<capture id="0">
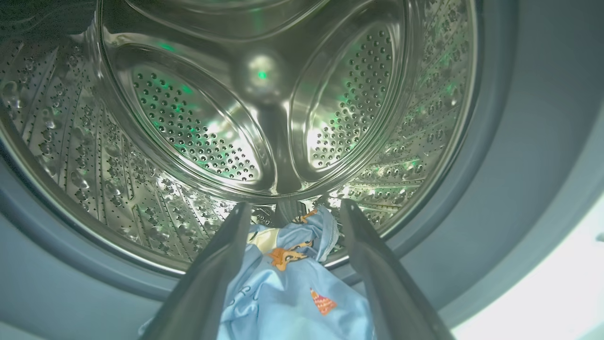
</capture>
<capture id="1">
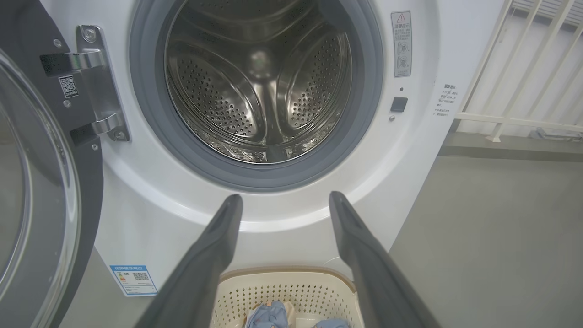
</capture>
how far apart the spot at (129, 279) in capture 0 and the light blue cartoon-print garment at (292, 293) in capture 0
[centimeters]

13.5 cm or so.

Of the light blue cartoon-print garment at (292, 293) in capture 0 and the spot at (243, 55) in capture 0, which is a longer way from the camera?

I'd go with the spot at (243, 55) in capture 0.

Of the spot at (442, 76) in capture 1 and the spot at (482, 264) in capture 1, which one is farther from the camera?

The spot at (482, 264) in capture 1, I'd say.

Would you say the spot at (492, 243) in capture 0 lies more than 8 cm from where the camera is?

Yes.

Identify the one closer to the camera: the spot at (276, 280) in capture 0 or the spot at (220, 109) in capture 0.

The spot at (276, 280) in capture 0 is nearer the lens.

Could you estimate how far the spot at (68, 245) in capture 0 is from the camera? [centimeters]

16.3 cm from the camera.

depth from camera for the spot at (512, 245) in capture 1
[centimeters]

Depth: 76.4 cm.

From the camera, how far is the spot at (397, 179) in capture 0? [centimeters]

Close to 37.8 cm.

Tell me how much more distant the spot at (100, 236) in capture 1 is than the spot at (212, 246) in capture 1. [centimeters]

29.7 cm.

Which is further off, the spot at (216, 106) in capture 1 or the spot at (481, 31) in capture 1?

The spot at (216, 106) in capture 1 is deeper.

